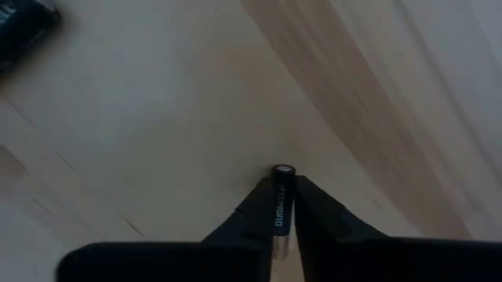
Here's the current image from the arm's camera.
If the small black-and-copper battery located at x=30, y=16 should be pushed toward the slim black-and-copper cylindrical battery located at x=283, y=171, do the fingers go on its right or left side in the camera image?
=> left
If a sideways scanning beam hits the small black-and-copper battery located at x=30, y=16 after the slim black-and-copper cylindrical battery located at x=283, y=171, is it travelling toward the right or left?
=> left
